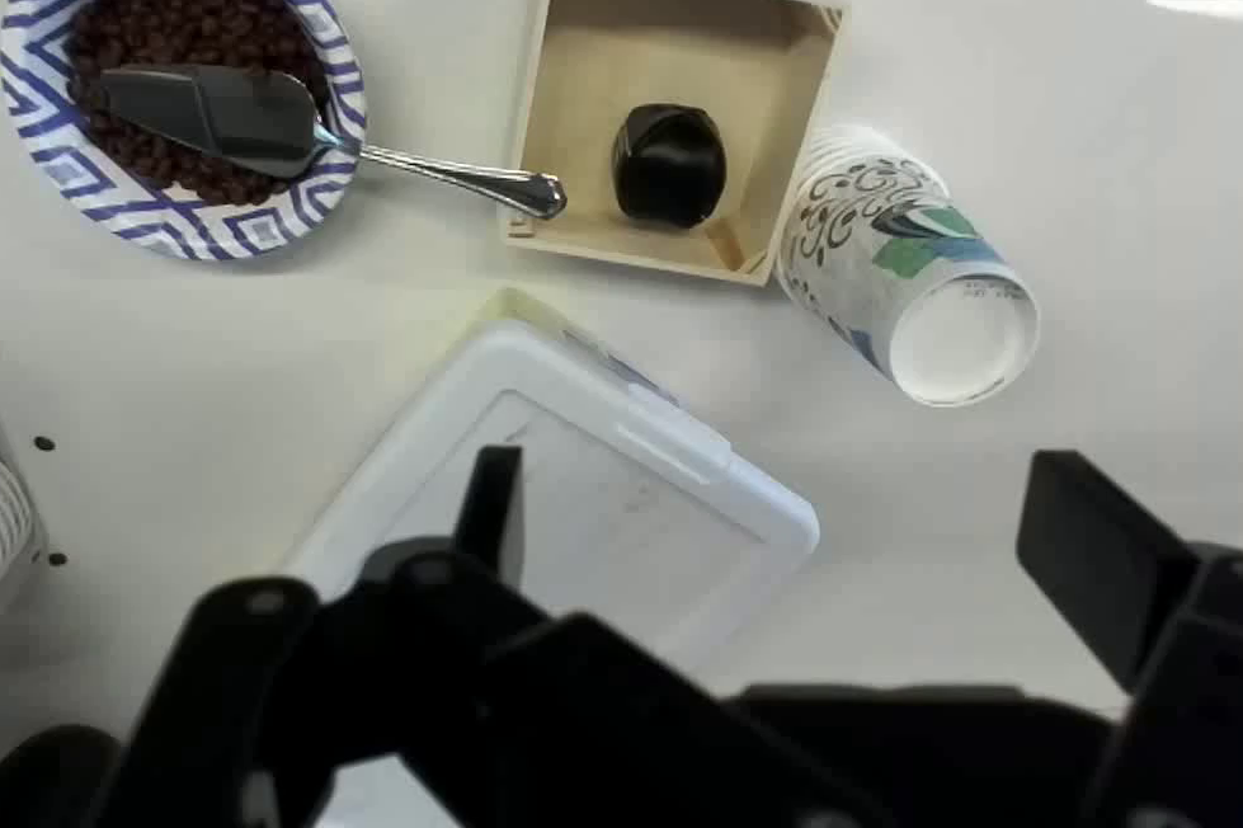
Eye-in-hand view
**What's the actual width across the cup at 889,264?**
Best guess: 2.7 inches.

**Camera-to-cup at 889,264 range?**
14.5 inches or so.

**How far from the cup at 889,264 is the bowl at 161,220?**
About 13.1 inches.

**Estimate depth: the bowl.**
About 17.4 inches.

